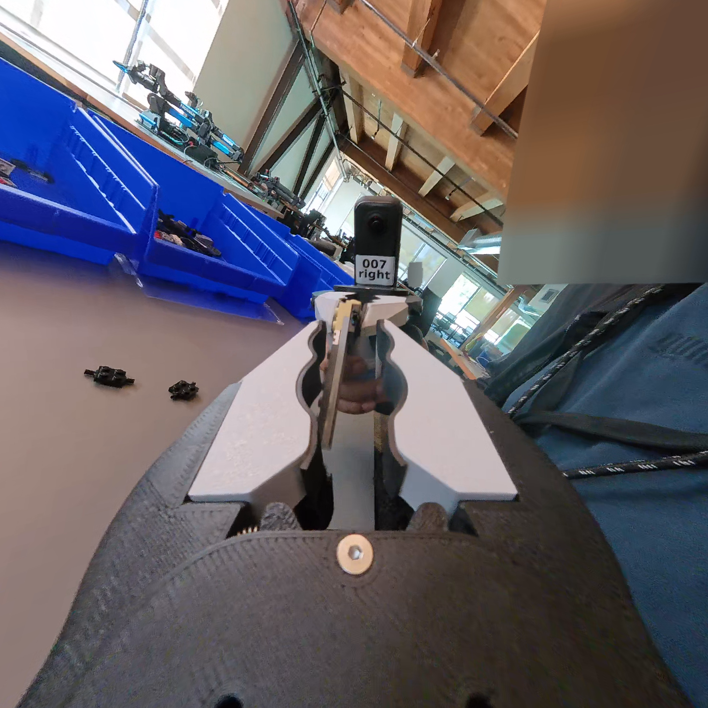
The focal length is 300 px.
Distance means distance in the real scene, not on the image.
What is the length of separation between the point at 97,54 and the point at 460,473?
4066 millimetres

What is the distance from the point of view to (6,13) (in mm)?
1905

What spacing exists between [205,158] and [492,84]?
3.69m

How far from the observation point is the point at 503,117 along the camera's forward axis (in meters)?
3.83

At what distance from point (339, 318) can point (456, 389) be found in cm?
8.0

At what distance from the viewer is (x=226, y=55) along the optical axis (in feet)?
11.50

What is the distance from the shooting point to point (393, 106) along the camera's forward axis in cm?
423.5

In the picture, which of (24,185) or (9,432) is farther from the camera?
(24,185)

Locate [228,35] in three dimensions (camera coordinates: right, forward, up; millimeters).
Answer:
(-1424, 3378, 3617)

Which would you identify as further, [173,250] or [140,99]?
[140,99]

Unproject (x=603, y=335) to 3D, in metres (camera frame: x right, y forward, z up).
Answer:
(0.184, 0.218, 0.014)

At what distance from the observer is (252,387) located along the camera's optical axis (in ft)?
0.30

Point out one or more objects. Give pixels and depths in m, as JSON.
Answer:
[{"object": "long grey Lego plate", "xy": [332, 387], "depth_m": 0.139}, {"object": "small tan brick", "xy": [338, 318], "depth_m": 0.154}]

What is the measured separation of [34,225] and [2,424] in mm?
200

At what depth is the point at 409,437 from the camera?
7.6cm

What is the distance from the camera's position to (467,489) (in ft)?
0.21

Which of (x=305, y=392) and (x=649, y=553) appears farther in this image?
(x=649, y=553)

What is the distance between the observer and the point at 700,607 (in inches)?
4.35
